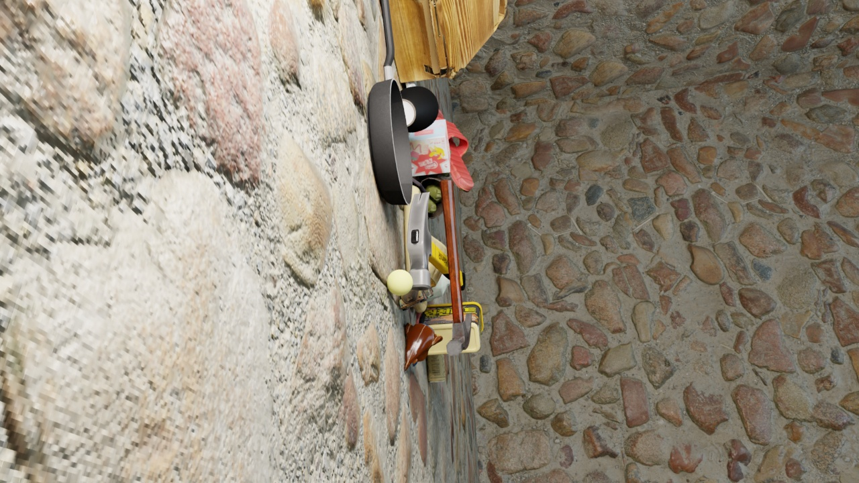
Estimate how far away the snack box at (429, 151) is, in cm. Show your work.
Endpoints: (435, 120), (435, 174)
Real size ≈ 12.0 cm
Apparent size = 174 − 120 = 54 px
Focal length ≈ 620 px
Distance from the camera = focal length × real size / apparent size = 620 × 12.0 / 54 = 137.8 cm
